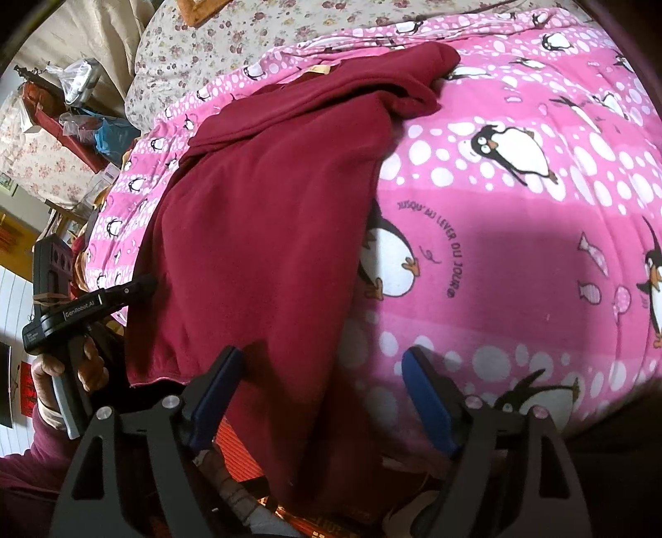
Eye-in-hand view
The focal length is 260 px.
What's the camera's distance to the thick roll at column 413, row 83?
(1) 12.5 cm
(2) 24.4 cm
1
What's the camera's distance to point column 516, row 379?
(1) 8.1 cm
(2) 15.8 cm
1
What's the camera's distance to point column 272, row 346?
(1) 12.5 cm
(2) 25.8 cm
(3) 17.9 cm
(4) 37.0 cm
1
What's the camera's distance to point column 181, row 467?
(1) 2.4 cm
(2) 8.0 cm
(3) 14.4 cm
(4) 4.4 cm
4
